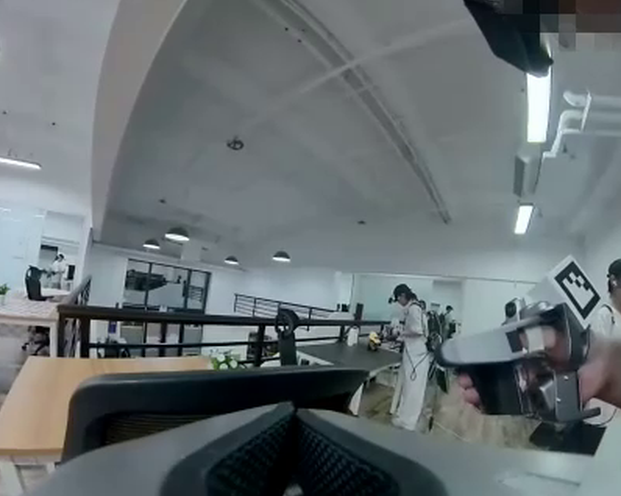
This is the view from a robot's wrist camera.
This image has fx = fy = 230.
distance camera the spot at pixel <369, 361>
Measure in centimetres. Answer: 208.4
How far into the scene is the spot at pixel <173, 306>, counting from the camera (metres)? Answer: 6.240
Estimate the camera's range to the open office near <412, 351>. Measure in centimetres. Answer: 223.8
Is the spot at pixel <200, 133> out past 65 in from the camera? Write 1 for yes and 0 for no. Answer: 1
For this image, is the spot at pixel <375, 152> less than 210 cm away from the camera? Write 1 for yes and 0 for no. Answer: 0
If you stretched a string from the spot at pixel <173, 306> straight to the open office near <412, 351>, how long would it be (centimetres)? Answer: 661.2
